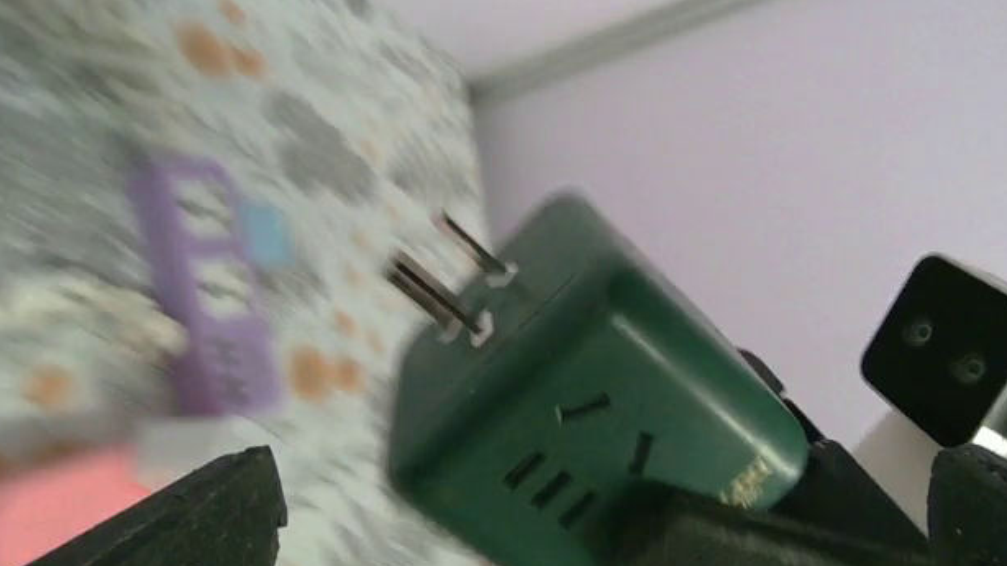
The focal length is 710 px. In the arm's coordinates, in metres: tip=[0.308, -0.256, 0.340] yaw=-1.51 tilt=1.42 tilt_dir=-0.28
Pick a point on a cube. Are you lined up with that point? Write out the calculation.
Cube: at (594, 383)
Where the gripper would land, going straight down: left of the picture
Offset right in the picture ≈ 0.004 m
Offset up in the picture ≈ 0.020 m
Picture right, in the arm's axes = (cos(yaw), sin(yaw)) = (cos(-1.51), sin(-1.51)) = (0.061, -0.998)
Picture up, in the arm's axes = (-sin(yaw), cos(yaw)) = (0.998, 0.061)
Move = offset right × picture right + offset up × picture up = 0.004 × (0.061, -0.998) + 0.020 × (0.998, 0.061) = (0.020, -0.003) m
New position = tip + move = (0.308, -0.256) + (0.020, -0.003) = (0.328, -0.259) m
Distance to move = √(0.020² + (-0.003)²) = 0.02022 m
Lined up (within 0.02 m)? 0.02022 ≥ 0.02, so no
